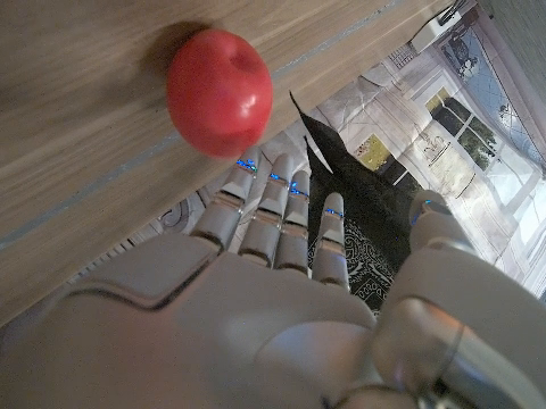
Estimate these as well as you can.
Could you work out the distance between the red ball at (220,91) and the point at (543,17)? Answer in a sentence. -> Taking depth into account, the red ball at (220,91) and the point at (543,17) are 1.850 m apart.
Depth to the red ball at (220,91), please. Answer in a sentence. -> The scene depth at the red ball at (220,91) is 0.168 m.
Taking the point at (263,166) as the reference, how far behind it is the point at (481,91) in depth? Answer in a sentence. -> Relative to the point at (263,166), the point at (481,91) is further back by 0.196 m.
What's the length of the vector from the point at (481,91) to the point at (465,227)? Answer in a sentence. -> Going straight from the point at (481,91) to the point at (465,227) covers 0.490 m.
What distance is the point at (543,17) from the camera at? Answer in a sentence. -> The estimated depth of the point at (543,17) from the camera is 1.121 m.
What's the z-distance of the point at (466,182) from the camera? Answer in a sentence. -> The camera is separated from the point at (466,182) by 0.630 m.
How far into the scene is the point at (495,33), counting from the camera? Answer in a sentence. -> Looking through the camera, the point at (495,33) is about 0.800 m away.
